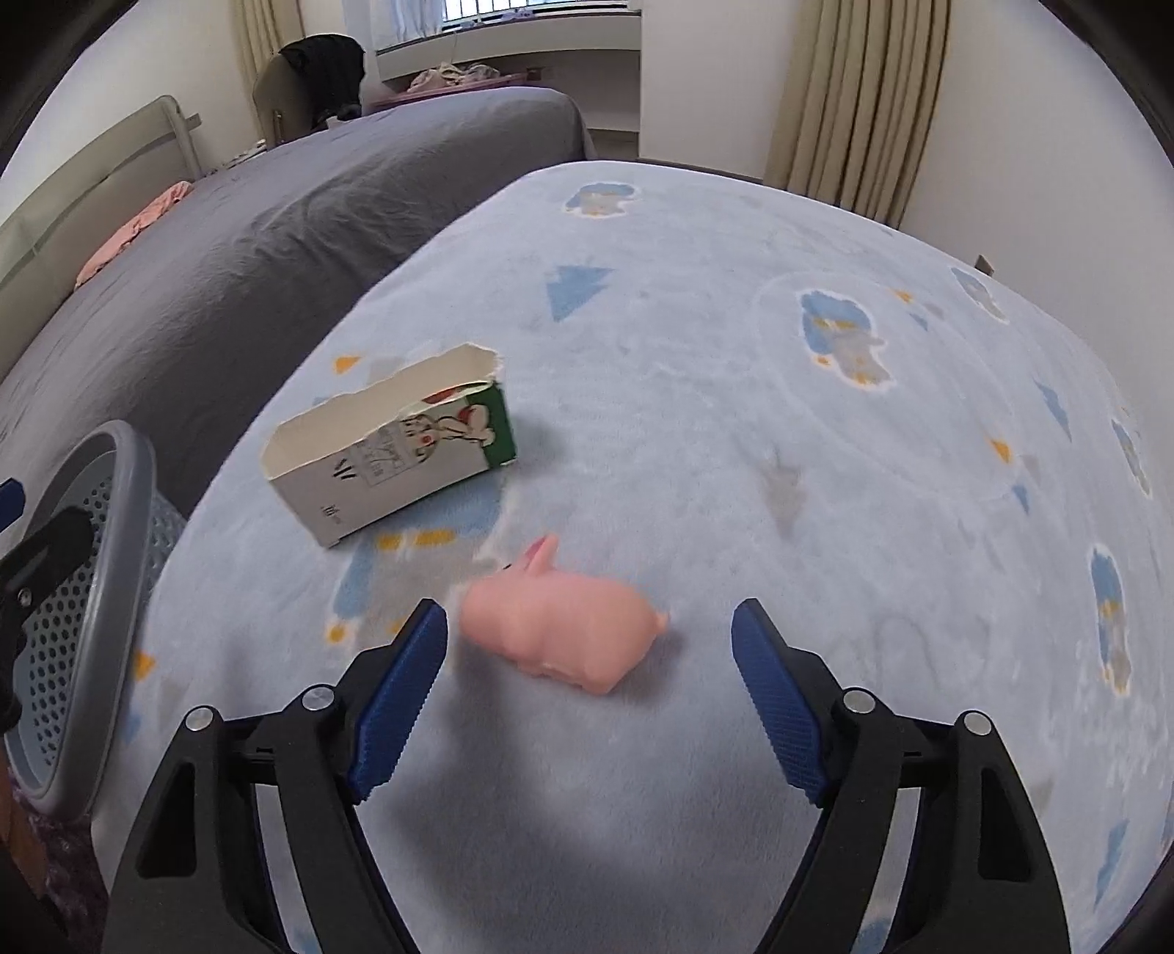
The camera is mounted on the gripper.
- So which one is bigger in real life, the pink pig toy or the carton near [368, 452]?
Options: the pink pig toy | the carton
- the carton
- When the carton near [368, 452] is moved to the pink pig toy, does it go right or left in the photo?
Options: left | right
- right
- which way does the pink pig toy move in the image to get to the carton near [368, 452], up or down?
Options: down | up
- up
